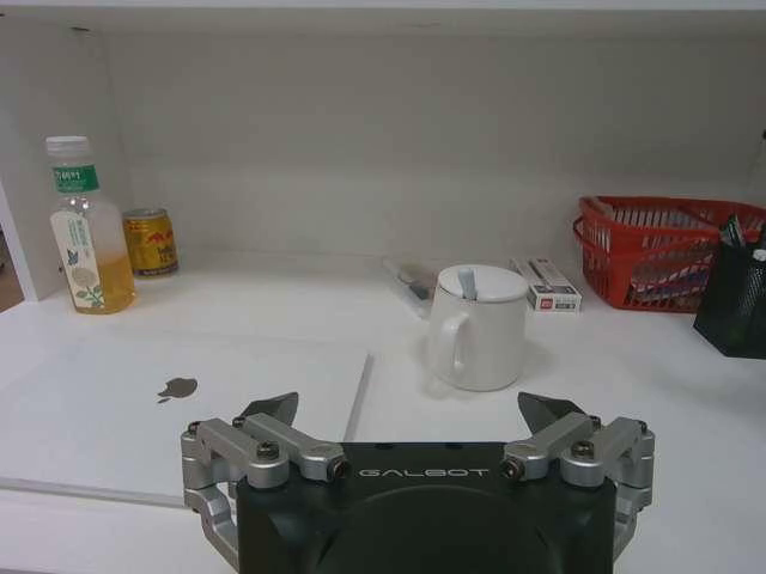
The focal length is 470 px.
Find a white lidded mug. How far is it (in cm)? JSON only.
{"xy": [478, 327], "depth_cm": 41.4}
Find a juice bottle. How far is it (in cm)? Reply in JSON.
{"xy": [83, 226], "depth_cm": 52.3}
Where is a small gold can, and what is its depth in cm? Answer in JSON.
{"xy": [151, 243], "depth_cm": 65.4}
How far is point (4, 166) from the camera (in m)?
0.542
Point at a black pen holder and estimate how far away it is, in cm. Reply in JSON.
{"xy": [736, 300], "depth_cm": 49.9}
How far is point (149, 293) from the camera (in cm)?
63.2
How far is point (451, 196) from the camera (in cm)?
73.7
